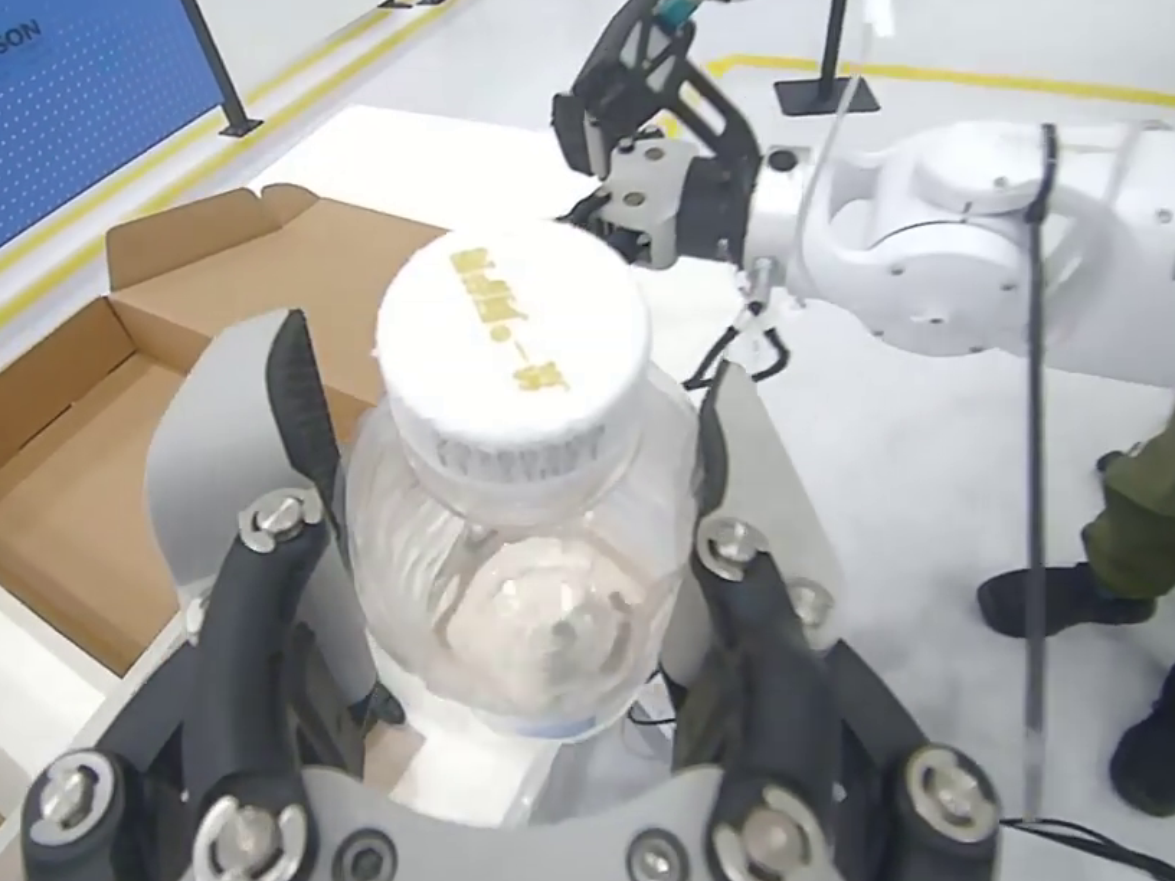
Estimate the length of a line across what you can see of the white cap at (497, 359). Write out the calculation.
Real size: about 3.3 cm
Endpoints: (377, 343), (642, 380)
Apparent size = sqrt((642 - 377)^2 + (380 - 343)^2) = 268 px
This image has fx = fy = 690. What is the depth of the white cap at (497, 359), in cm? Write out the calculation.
Depth = focal length * real size / apparent size = 690 * 3.3 / 268 = 8.5 cm
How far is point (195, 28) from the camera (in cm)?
256.6
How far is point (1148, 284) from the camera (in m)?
0.276
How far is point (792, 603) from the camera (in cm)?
8.7
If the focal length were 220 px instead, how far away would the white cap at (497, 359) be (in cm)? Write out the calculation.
Depth = focal length * real size / apparent size = 220 * 3.3 / 268 = 2.7 cm
